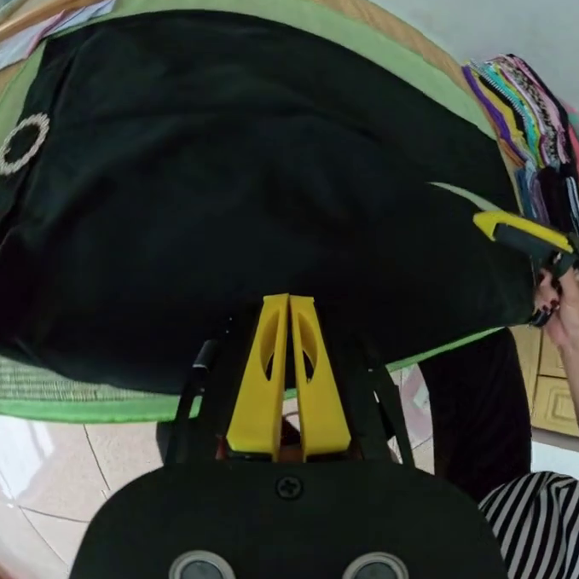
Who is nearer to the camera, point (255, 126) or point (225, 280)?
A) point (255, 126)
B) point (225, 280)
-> B)
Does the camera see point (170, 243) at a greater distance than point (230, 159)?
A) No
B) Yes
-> A)
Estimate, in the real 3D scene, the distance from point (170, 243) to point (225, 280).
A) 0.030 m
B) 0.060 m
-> B)
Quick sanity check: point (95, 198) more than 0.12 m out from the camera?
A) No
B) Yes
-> B)
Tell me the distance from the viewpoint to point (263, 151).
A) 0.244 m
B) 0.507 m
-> A)
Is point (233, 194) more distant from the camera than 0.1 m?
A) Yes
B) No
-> A)
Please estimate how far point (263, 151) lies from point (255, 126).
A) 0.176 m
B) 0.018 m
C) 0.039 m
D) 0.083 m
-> C)
